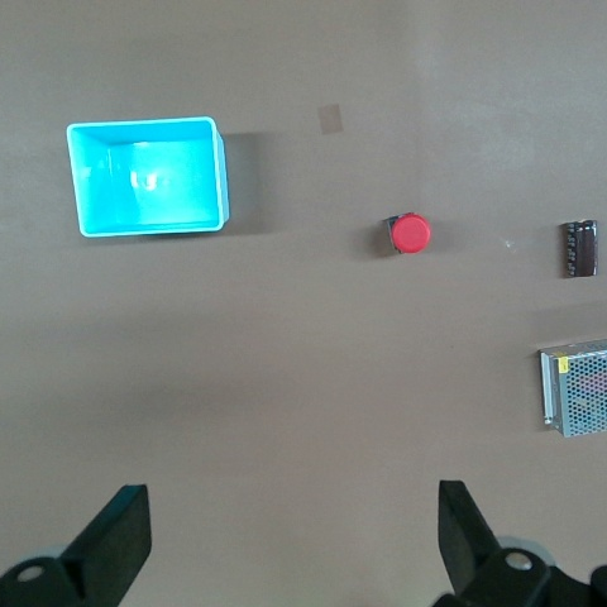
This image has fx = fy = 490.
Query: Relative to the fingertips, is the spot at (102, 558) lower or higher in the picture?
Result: Lower.
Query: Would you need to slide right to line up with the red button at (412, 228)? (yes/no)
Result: Yes.
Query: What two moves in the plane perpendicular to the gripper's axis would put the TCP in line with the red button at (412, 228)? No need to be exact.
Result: Right 0.09 meters, up 0.11 meters.
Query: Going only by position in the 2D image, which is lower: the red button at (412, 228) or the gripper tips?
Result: The gripper tips.
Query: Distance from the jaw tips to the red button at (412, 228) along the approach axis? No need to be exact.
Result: 0.33 meters.
